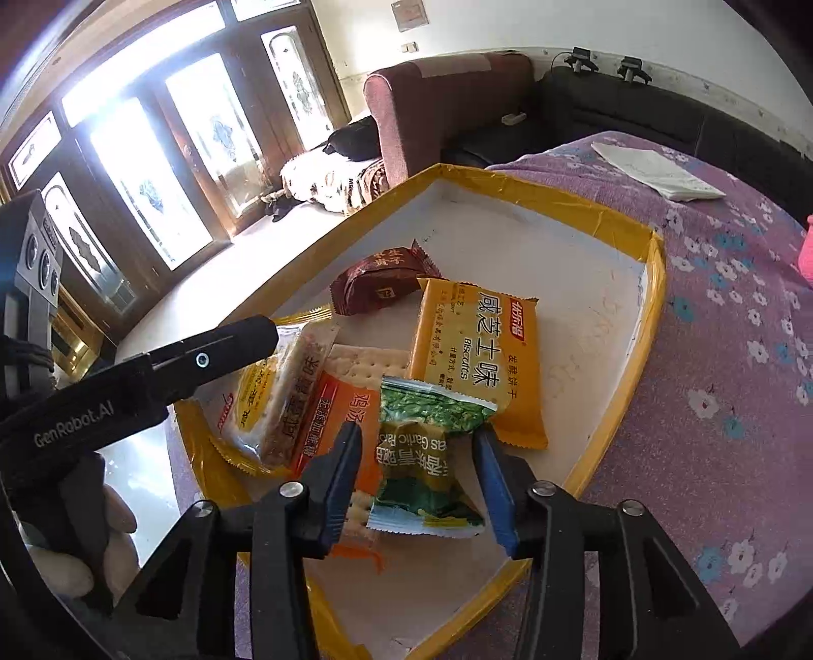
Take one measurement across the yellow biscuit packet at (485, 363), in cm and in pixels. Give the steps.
Real size ≈ 6.8 cm
Edge pixels: (413, 350), (541, 374)
Size in pixels = sqrt((541 - 413)^2 + (374 - 350)^2) = 130 px
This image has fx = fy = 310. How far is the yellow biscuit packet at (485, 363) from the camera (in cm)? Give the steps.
Distance from the camera = focal length * real size / size in pixels = 310 * 6.8 / 130 = 16.2 cm
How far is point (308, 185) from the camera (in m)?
1.97
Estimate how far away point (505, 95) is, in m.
1.12
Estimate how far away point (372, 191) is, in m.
1.44
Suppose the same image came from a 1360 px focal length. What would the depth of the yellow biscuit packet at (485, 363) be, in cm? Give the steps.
Distance from the camera = focal length * real size / size in pixels = 1360 * 6.8 / 130 = 71.1 cm
